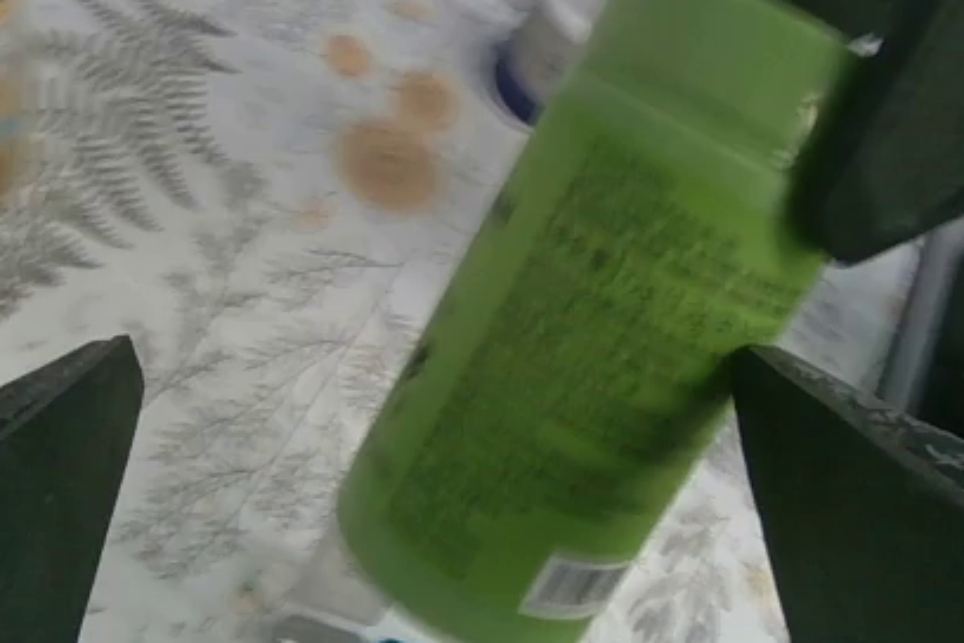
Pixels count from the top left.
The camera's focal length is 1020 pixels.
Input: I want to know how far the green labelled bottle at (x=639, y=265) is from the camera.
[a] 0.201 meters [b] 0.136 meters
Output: [b]
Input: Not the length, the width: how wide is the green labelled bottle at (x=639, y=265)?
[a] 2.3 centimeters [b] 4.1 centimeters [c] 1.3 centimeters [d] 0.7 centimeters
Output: [b]
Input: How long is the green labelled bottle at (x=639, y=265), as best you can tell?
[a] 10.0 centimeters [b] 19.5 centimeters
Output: [a]
